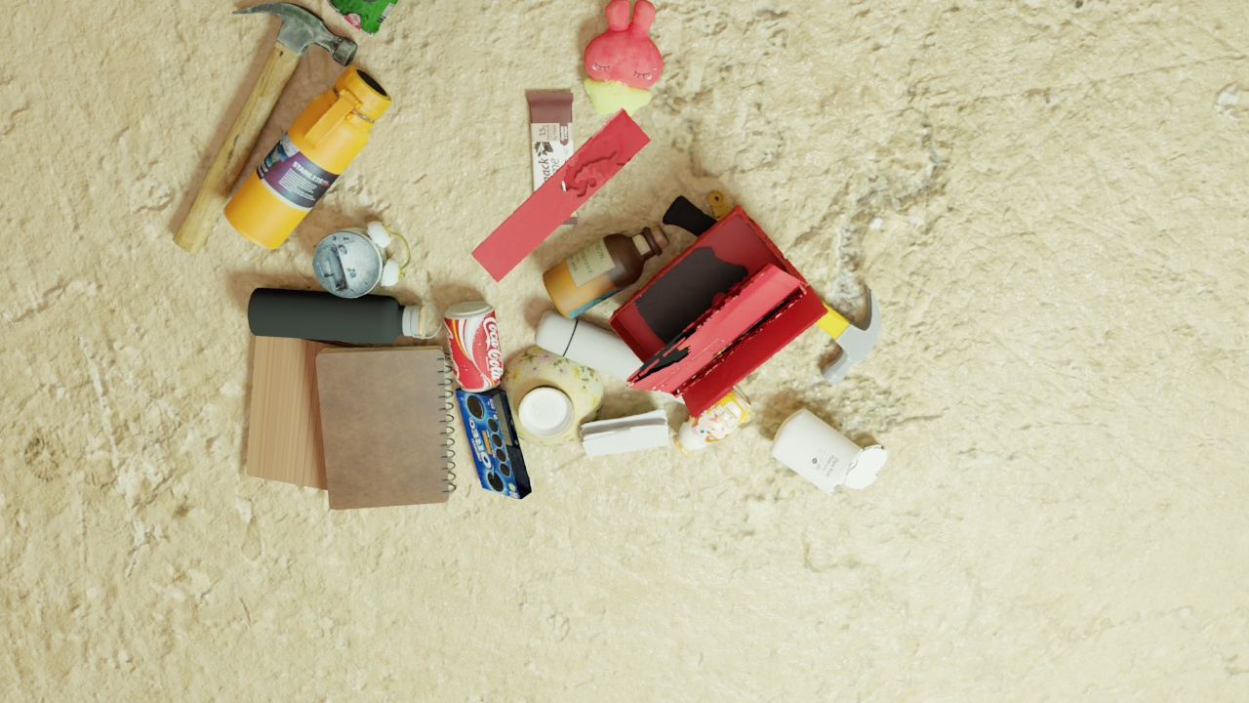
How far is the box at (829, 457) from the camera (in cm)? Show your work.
Edge pixels: (776, 432), (875, 479)
Real size across the line of sight ≈ 14.6 cm
Apparent size = √((875 − 776)² + (479 − 432)²) = 110 px
Focal length ≈ 900 px
Depth = focal length × real size ÷ apparent size = 900 × 14.6 ÷ 110 = 119.5 cm
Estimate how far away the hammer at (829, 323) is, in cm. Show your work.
Edge pixels: (679, 196), (852, 367)
Real size across the line of sight ≈ 30.2 cm
Apparent size = √((852 − 679)² + (367 − 196)²) = 243 px
Depth = focal length × real size ÷ apparent size = 900 × 30.2 ÷ 243 = 111.9 cm
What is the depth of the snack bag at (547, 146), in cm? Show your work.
Edge pixels: (527, 90), (534, 191)
Real size across the line of sight ≈ 12.3 cm
Apparent size = √((534 − 527)² + (191 − 90)²) = 101 px
Depth = focal length × real size ÷ apparent size = 900 × 12.3 ÷ 101 = 109.6 cm
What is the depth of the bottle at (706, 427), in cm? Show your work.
Edge pixels: (676, 446), (746, 404)
Real size across the line of sight ≈ 10.7 cm
Apparent size = √((746 − 676)² + (446 − 404)²) = 82 px
Depth = focal length × real size ÷ apparent size = 900 × 10.7 ÷ 82 = 117.4 cm
